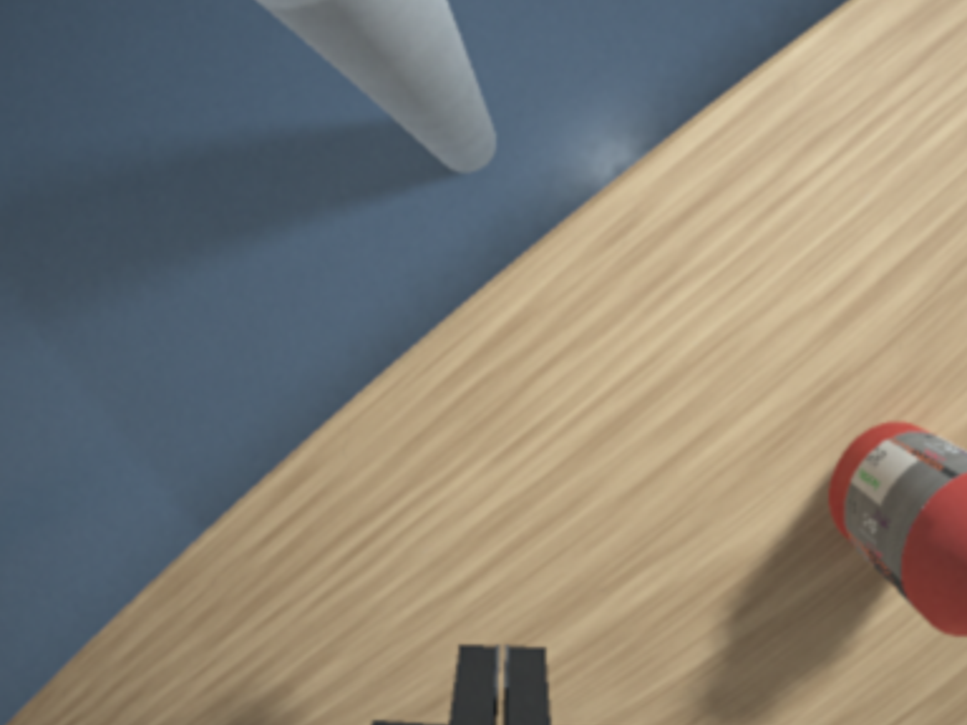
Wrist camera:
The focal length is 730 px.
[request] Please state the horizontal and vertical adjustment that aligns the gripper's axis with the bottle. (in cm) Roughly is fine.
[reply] Roughly 12 centimetres right and 1 centimetre up.
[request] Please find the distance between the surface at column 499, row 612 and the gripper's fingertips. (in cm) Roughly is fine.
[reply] The gap is 12 centimetres.
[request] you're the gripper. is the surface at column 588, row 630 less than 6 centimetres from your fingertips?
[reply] no
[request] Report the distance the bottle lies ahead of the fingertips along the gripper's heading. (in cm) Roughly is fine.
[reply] 3 centimetres.
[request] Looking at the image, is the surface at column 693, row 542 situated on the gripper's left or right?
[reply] Right!
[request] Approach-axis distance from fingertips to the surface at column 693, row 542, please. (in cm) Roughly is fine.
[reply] The surface at column 693, row 542: 11 centimetres.
